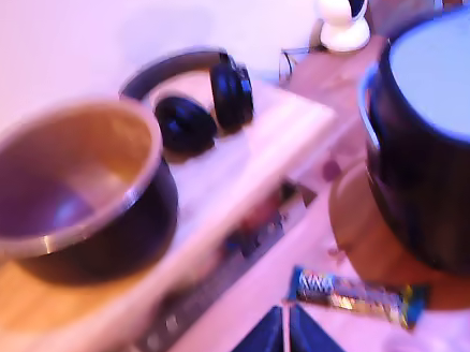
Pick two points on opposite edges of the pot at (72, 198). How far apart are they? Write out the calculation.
True size ≈ 16.1 cm
Opposite edges: (41, 114), (88, 280)
Apparent size = √((88 - 41)² + (280 - 114)²) = 173 px
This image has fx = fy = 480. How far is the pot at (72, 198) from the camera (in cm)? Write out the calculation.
Depth = focal length · true size / apparent size = 480 · 16.1 / 173 = 44.7 cm
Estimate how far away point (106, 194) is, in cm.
47.0
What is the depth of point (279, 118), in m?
0.56
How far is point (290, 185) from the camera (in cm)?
59.9
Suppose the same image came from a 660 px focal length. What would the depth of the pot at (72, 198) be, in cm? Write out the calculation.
Depth = focal length · true size / apparent size = 660 · 16.1 / 173 = 61.4 cm
